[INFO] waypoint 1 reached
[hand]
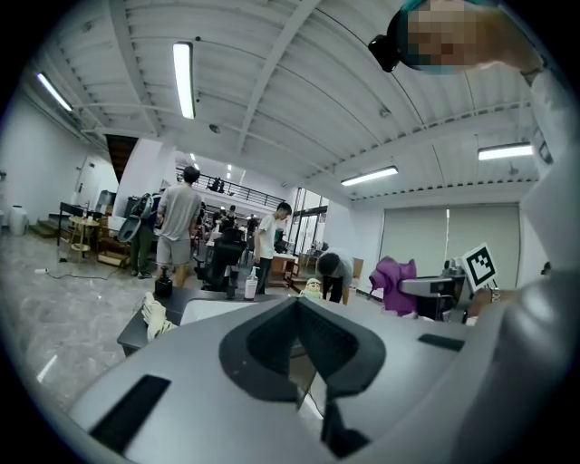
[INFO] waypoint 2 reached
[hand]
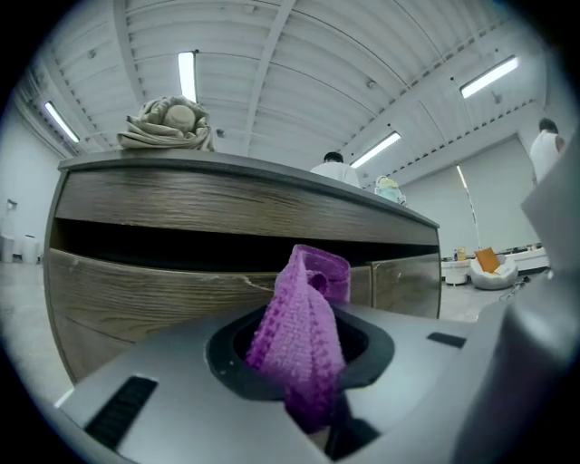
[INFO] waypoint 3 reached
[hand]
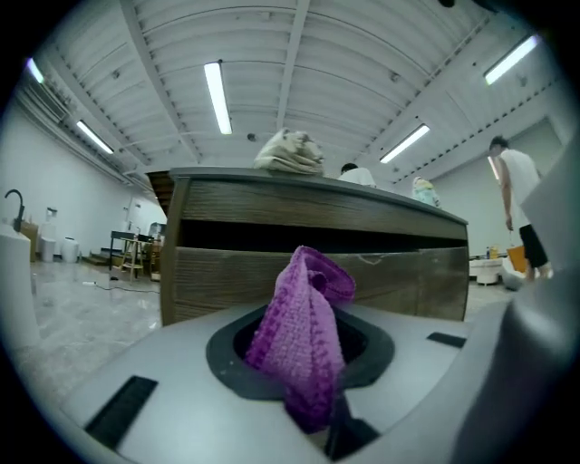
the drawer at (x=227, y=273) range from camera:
13 cm
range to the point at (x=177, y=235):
12 cm
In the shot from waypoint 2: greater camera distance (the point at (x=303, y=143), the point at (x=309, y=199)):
the point at (x=303, y=143)
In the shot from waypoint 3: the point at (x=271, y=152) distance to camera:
15 cm
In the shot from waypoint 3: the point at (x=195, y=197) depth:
14 cm
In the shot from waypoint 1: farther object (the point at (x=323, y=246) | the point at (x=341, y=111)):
the point at (x=323, y=246)
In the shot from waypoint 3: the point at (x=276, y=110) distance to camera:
179 cm
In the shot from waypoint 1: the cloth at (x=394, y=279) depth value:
20 cm
